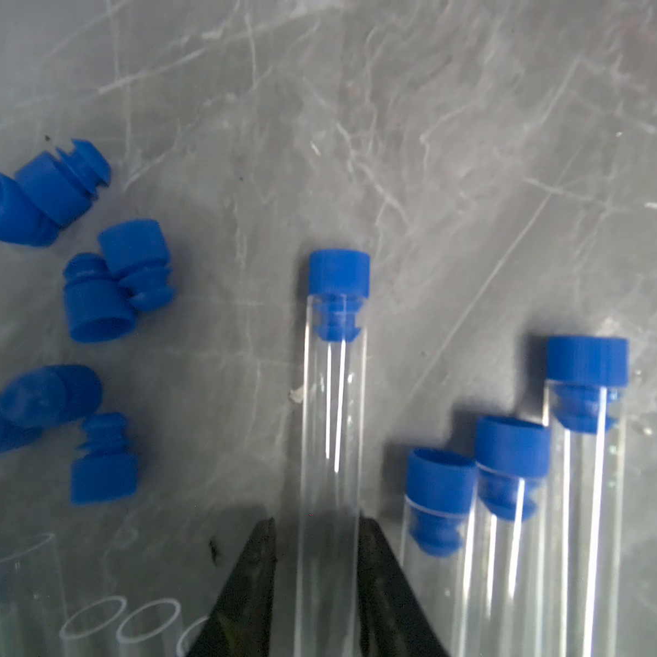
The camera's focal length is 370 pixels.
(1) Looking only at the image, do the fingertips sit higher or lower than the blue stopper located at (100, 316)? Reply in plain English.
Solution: In the image, the fingertips appear lower than the blue stopper located at (100, 316).
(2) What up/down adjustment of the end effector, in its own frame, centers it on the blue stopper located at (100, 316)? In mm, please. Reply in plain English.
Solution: The TCP, moving up or down in the gripper's frame to center on the blue stopper located at (100, 316), needs to go 49 millimeters up.
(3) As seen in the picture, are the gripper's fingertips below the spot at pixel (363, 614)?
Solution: No.
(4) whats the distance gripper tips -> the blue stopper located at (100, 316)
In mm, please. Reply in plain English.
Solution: Distance from the claw tips to the blue stopper located at (100, 316) is estimated at 78 millimeters.
